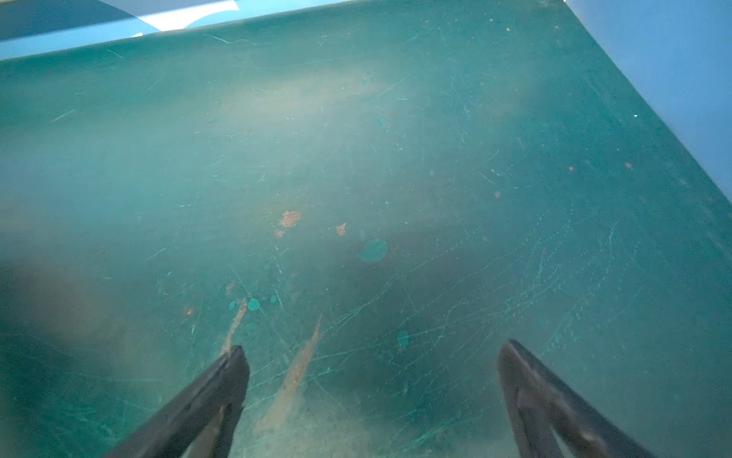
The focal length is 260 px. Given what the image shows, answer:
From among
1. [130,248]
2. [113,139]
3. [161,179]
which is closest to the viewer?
[130,248]

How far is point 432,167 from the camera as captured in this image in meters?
0.198

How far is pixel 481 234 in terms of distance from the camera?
0.559 feet

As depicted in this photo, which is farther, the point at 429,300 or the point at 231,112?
the point at 231,112

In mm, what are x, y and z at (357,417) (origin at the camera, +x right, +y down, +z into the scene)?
(-5, 100, 136)

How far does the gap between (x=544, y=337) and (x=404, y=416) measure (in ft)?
0.284

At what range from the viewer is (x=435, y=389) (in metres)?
0.138

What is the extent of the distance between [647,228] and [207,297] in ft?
0.948

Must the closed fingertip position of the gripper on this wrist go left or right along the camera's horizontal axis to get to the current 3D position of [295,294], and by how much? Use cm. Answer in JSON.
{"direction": "left", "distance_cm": 4.6}

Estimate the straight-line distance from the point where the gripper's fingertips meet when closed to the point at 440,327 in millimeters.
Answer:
72

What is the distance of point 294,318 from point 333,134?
0.468 feet

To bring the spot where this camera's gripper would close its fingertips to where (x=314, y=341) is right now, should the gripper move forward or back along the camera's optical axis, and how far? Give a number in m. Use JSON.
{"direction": "forward", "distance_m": 0.060}

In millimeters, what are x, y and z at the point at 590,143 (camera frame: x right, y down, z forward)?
(170, -51, 195)

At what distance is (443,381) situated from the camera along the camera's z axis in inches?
5.46

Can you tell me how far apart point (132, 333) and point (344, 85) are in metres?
0.245

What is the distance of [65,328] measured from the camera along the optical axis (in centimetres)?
17.1

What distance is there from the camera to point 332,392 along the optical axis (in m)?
0.142

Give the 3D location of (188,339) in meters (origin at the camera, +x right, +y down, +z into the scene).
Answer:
(-0.112, 0.073, 0.161)

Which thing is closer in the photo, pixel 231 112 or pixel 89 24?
pixel 231 112

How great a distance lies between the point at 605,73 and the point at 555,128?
0.082 meters

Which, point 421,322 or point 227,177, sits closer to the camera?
point 421,322

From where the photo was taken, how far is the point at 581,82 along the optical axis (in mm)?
223

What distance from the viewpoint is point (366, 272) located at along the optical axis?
0.168 meters

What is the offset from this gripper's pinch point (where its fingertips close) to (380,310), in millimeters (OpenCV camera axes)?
(10, 4, 63)

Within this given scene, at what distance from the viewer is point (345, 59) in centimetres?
26.8

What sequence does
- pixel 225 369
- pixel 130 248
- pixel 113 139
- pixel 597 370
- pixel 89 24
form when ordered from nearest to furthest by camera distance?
pixel 225 369, pixel 597 370, pixel 130 248, pixel 113 139, pixel 89 24

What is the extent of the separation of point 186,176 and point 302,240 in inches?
4.86
